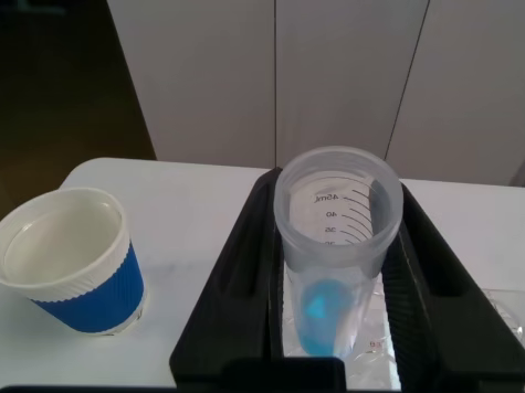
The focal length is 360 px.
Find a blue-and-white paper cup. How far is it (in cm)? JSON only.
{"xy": [59, 248], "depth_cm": 21.2}
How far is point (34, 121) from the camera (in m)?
1.706
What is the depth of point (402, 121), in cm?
111.2
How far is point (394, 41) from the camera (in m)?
0.964
